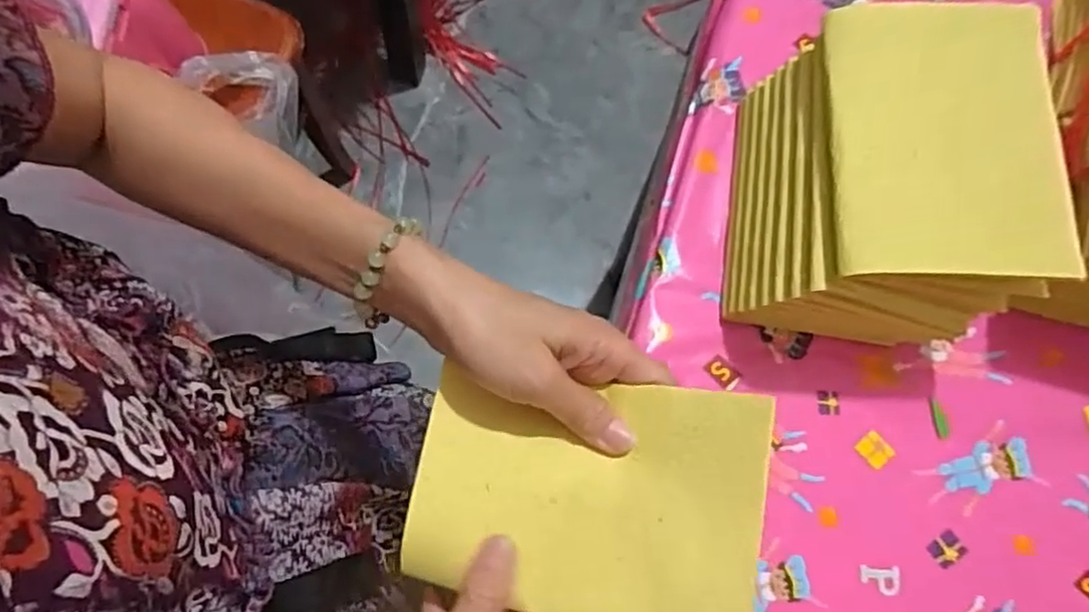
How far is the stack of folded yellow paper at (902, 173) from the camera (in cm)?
40.8
